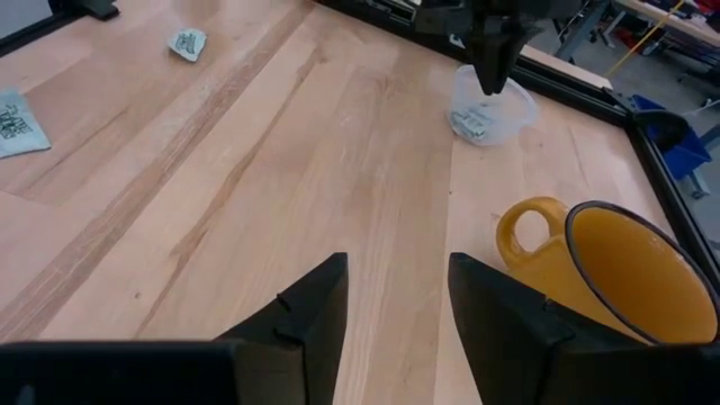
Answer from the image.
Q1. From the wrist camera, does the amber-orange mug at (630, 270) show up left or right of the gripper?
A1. right

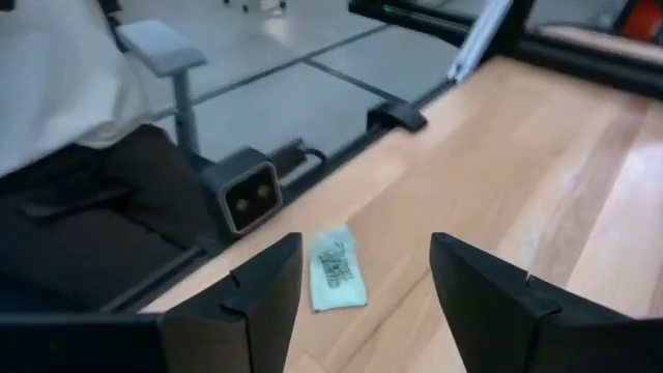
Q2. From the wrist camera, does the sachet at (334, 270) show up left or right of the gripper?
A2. left

